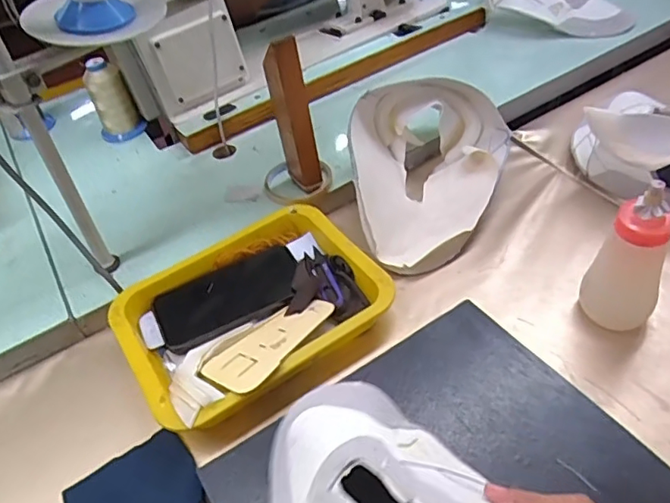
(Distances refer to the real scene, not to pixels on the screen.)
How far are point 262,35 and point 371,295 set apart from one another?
2.271 ft

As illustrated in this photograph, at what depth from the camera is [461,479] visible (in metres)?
0.393

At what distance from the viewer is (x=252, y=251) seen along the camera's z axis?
651 millimetres

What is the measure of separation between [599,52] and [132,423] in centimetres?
80.7

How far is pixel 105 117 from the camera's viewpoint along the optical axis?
0.823m

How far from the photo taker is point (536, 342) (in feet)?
1.775

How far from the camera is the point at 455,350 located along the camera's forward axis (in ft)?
1.722

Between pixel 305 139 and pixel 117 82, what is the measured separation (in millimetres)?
338

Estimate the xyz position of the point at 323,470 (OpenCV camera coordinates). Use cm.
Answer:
(-0.8, 15.5, 39.7)

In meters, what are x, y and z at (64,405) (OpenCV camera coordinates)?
(-0.266, 0.151, 0.553)

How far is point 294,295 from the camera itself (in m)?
0.595

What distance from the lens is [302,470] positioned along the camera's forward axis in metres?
0.412

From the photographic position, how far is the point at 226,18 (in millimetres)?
791

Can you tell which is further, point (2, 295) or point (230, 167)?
point (230, 167)

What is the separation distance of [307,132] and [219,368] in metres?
0.280

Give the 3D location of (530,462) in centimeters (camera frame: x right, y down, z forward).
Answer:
(15.4, 16.6, 44.4)

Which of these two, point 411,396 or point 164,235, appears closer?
point 411,396

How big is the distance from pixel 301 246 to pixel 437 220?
16.0 cm

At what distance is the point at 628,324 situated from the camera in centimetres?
53.7

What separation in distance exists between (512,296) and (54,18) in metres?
0.514

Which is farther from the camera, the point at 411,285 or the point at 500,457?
the point at 411,285

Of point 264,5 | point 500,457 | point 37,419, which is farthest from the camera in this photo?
point 264,5

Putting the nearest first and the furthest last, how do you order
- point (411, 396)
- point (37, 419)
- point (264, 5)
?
1. point (411, 396)
2. point (37, 419)
3. point (264, 5)
